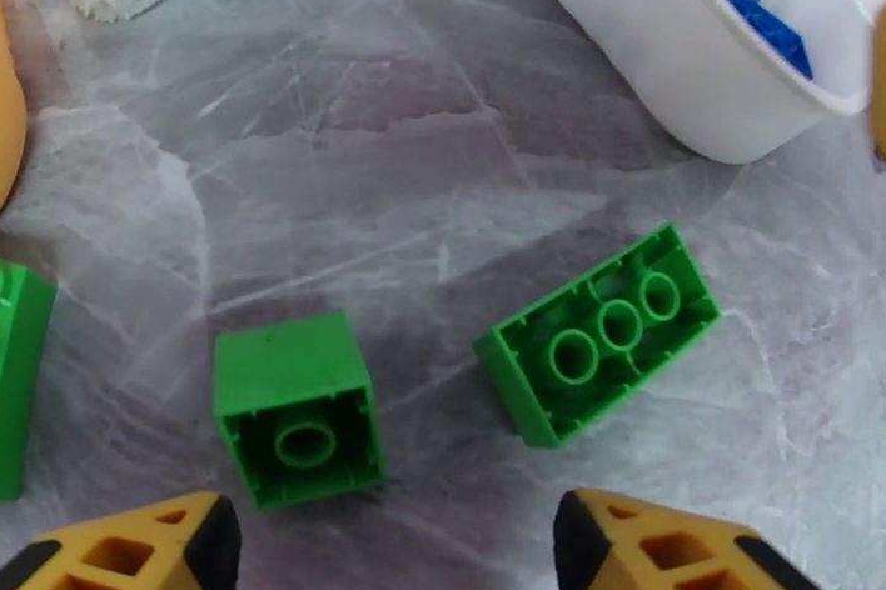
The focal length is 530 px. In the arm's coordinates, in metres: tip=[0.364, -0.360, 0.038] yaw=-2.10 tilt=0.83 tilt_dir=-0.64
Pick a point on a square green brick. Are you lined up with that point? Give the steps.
Square green brick: pixel (299, 408)
Where the gripper would land if it went straight down: (391, 499)
Offset right in the picture ≈ -0.022 m
Offset up in the picture ≈ 0.021 m
Picture right, in the arm's axes = (cos(yaw), sin(yaw)) = (cos(-2.10), sin(-2.10)) = (-0.505, -0.863)
Picture up, in the arm's axes = (-sin(yaw), cos(yaw)) = (0.863, -0.505)
Move = offset right × picture right + offset up × picture up = -0.022 × (-0.505, -0.863) + 0.021 × (0.863, -0.505) = (0.029, 0.008) m
Goal = tip + move = (0.364, -0.360) + (0.029, 0.008) = (0.393, -0.352) m
Length of the move = √(0.029² + 0.008²) = 0.030 m
Lined up (within 0.02 m)? 0.030 ≥ 0.02, so no
